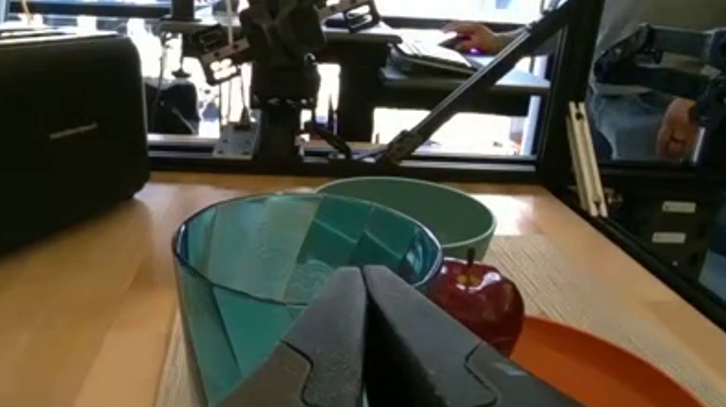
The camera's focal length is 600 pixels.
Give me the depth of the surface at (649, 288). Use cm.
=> 57.0 cm
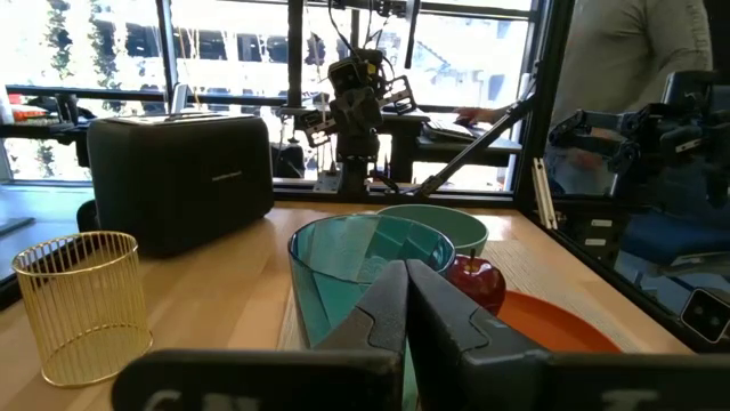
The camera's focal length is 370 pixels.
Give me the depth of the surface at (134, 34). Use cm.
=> 287.5 cm
